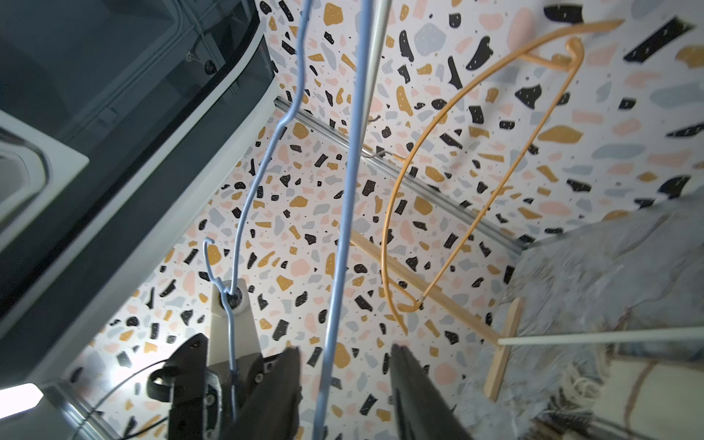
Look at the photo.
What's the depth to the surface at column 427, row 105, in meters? 0.560 m.
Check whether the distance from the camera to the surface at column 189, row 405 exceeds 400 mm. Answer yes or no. No.
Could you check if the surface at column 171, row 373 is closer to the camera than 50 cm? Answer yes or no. Yes.
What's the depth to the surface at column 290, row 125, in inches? 35.8 in.
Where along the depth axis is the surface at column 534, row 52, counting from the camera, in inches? 14.8 in.
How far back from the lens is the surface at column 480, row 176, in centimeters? 63.5 cm.
